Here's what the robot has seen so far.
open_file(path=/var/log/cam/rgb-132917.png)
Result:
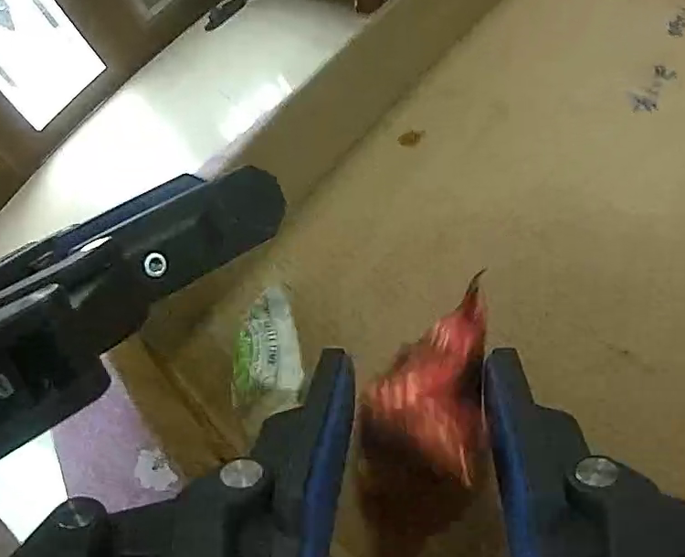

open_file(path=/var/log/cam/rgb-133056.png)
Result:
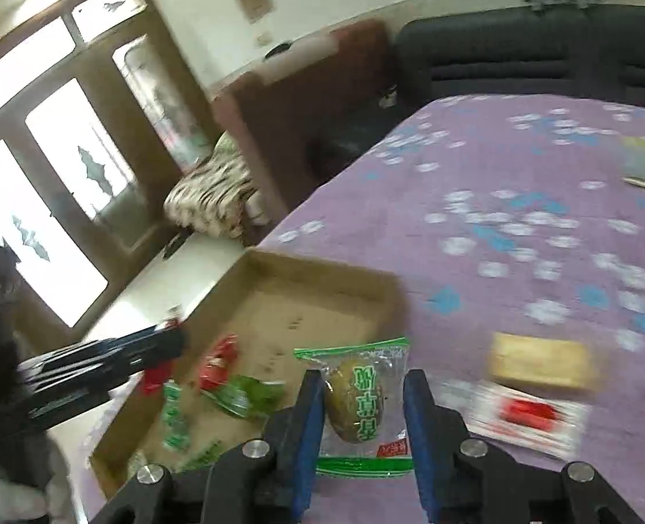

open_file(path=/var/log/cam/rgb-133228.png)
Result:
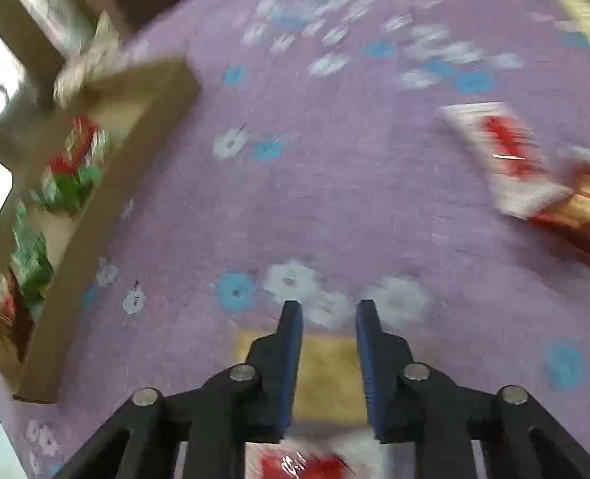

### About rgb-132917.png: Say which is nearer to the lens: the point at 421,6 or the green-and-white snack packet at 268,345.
The green-and-white snack packet at 268,345

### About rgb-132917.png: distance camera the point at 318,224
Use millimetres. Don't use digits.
Two hundred twenty-five millimetres

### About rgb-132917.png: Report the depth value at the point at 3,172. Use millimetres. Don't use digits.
Two thousand five hundred sixty-nine millimetres

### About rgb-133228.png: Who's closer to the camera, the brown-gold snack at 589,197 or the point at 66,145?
The brown-gold snack at 589,197

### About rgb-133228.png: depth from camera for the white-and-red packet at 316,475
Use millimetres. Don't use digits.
One hundred sixteen millimetres

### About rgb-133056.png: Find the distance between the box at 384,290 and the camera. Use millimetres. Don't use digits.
Two hundred eighty-eight millimetres

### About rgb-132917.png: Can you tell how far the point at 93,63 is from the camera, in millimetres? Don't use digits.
Two thousand six hundred six millimetres

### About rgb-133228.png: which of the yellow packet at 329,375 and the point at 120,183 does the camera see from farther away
The point at 120,183

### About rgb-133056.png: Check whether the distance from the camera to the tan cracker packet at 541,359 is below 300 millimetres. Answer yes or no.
Yes

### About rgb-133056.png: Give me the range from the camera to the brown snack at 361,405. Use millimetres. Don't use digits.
One hundred nineteen millimetres

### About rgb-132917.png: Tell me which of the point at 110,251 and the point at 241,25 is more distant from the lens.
The point at 241,25

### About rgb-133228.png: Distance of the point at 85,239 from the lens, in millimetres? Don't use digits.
One hundred ninety-one millimetres

